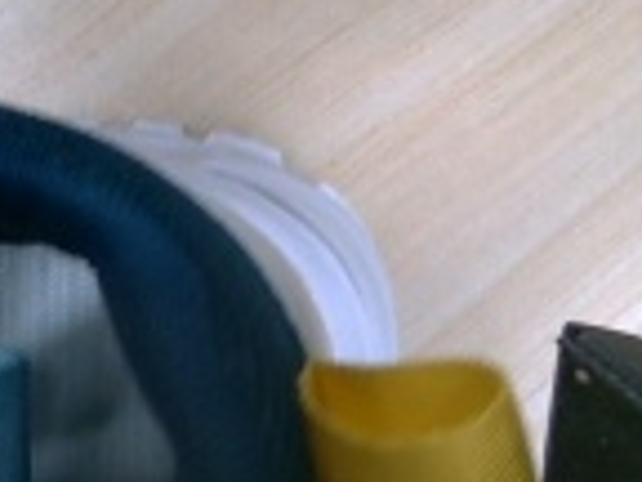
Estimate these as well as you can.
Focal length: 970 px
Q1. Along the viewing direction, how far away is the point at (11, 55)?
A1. 17.4 cm from the camera.

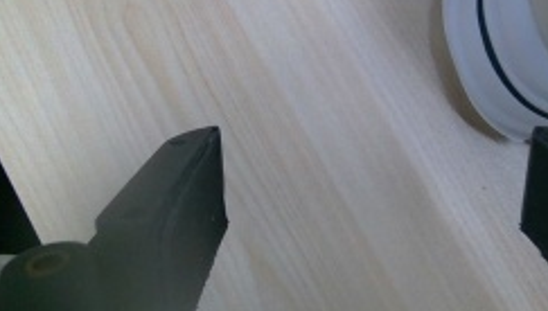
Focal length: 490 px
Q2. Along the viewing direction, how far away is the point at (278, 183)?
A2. 18.2 cm from the camera.

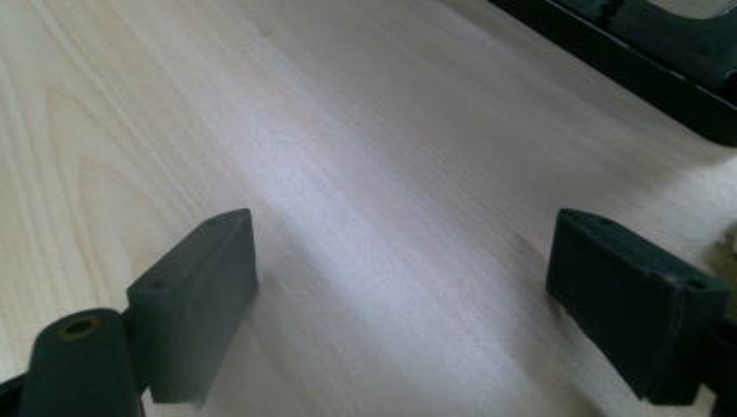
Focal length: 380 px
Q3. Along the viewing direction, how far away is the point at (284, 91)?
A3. 13.9 cm from the camera.

